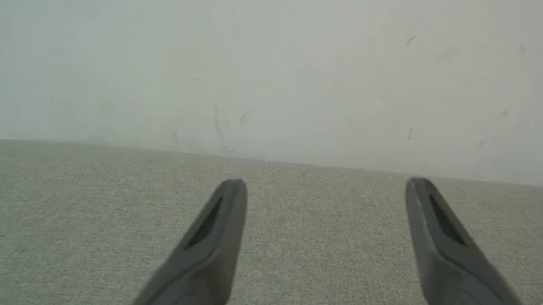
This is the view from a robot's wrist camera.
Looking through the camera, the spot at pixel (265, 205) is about 35.1 cm away.
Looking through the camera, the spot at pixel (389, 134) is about 55.9 cm away.
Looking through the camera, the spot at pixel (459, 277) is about 7.0 cm away.
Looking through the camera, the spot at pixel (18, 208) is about 34.5 cm away.
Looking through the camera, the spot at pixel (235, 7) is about 49.7 cm away.
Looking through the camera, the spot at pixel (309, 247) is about 30.0 cm away.
